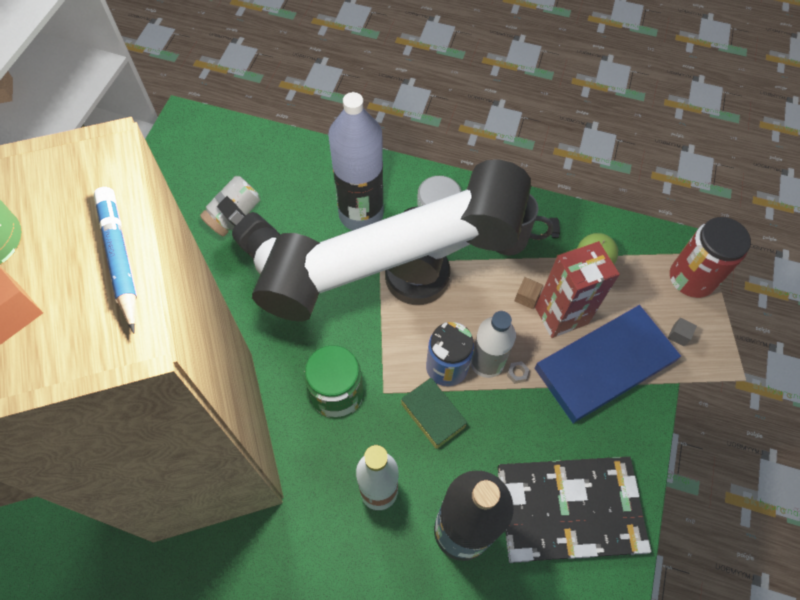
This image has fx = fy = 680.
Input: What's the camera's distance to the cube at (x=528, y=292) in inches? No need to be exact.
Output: 48
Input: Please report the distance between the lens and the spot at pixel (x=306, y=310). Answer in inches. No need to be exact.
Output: 38
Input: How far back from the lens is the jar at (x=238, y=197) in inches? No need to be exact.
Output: 47
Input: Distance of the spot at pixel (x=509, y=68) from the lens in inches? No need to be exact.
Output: 98
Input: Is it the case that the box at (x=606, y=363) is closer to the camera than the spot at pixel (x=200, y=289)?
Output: no
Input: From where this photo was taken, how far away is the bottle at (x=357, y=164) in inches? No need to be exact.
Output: 44
